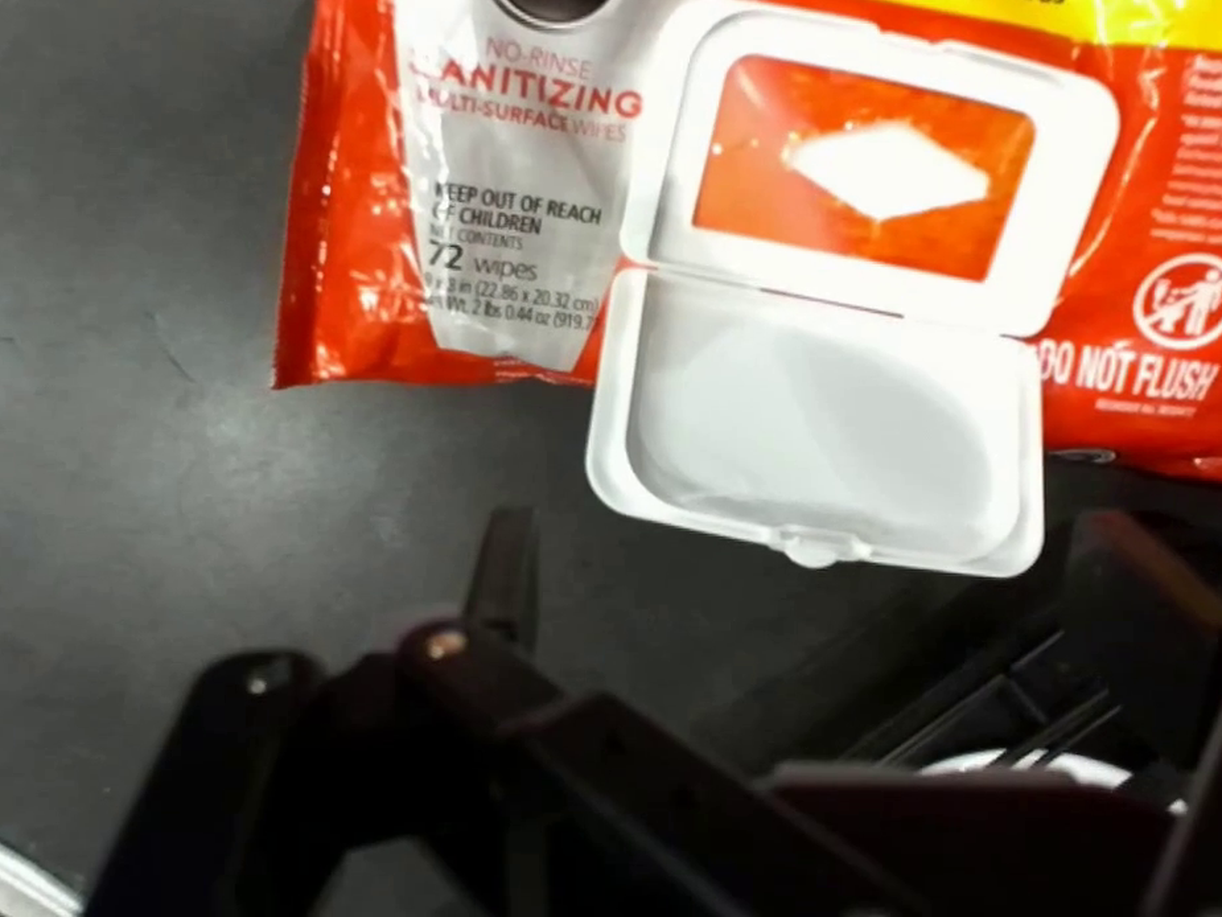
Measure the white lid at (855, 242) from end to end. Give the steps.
True size ≈ 12.2 cm
Endpoints: (797, 560), (893, 36)
Size in the image = √((893 − 797)² + (560 − 36)²) = 533 px
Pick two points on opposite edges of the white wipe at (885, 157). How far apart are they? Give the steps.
True size ≈ 2.2 cm
Endpoints: (879, 123), (898, 216)
Size in the image = √((898 − 879)² + (216 − 123)²) = 95 px
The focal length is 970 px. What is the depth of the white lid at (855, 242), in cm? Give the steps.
Distance = focal length × true size / size in the image = 970 × 12.2 / 533 = 22.2 cm
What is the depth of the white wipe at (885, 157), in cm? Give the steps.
Distance = focal length × true size / size in the image = 970 × 2.2 / 95 = 22.5 cm
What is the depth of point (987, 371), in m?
0.239
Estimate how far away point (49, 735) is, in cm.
31.2
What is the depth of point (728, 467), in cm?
22.5
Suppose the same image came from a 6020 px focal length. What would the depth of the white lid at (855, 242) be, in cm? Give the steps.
Distance = focal length × true size / size in the image = 6020 × 12.2 / 533 = 137.8 cm
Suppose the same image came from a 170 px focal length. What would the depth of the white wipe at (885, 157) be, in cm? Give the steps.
Distance = focal length × true size / size in the image = 170 × 2.2 / 95 = 3.9 cm
